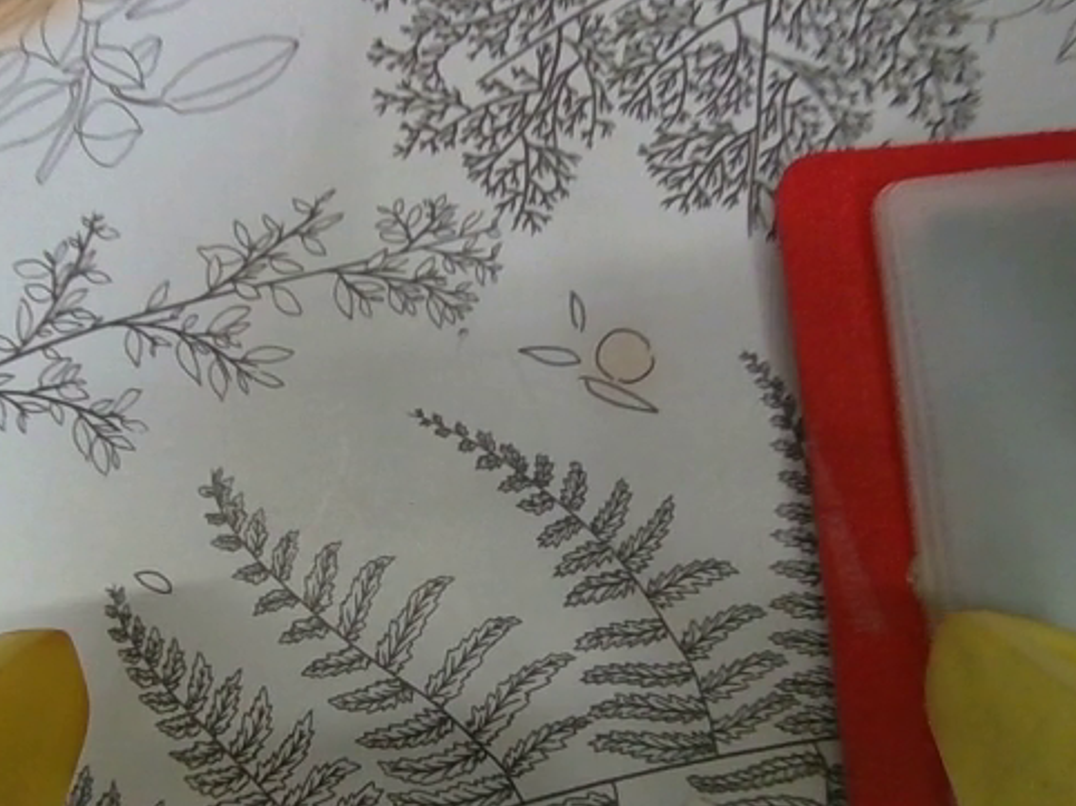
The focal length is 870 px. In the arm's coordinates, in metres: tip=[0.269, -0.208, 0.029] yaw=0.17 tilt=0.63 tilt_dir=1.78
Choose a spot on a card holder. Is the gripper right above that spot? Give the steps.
Card holder: pixel (831, 481)
Spot straight below the gripper: (507, 643)
Gap right in the picture: about 0.040 m
Gap up in the picture: about 0.020 m
Picture right, in the arm's axes = (cos(yaw), sin(yaw)) = (cos(0.17), sin(0.17)) = (0.986, 0.169)
Picture up, in the arm's axes = (-sin(yaw), cos(yaw)) = (-0.169, 0.986)
Move = gap right * picture right + gap up * picture up = 0.040 * (0.986, 0.169) + 0.020 * (-0.169, 0.986) = (0.036, 0.026) m
New position = tip + move = (0.269, -0.208) + (0.036, 0.026) = (0.305, -0.182) m
Length of the move = sqrt(0.036^2 + 0.026^2) = 0.044 m
Lined up (within 0.02 m)? 0.044 >= 0.02, so no
